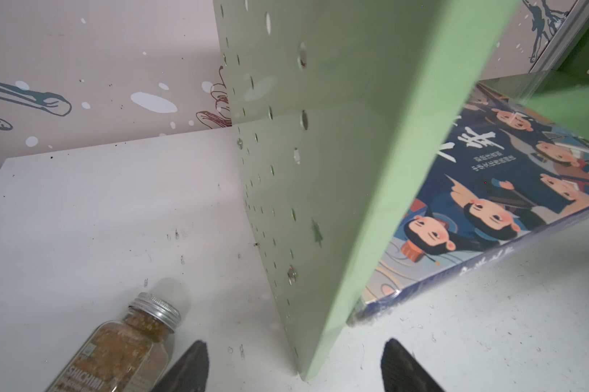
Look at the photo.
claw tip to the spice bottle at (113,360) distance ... 6.0 inches
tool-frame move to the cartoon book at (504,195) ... 5.0 inches to the right; 1.2 inches up; 2.7 inches forward
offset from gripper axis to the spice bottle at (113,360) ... 4.9 inches to the left; 3.0 inches down
